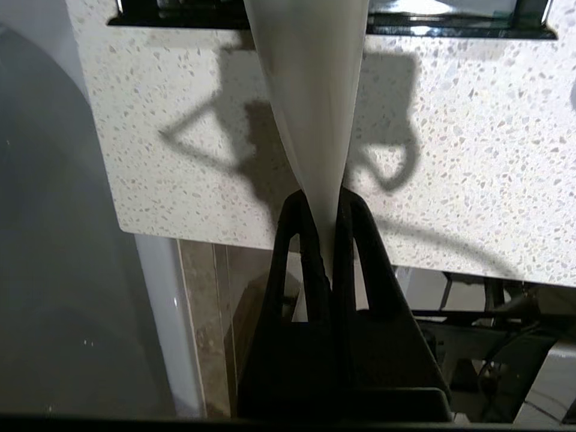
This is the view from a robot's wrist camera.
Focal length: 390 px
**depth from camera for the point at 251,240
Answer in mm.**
326 millimetres

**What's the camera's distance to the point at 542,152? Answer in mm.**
247 millimetres

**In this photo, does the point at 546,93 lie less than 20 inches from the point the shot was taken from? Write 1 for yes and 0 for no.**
1

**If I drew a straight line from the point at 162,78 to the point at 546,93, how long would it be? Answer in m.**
0.242 metres

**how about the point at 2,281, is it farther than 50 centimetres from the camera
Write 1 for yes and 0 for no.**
1

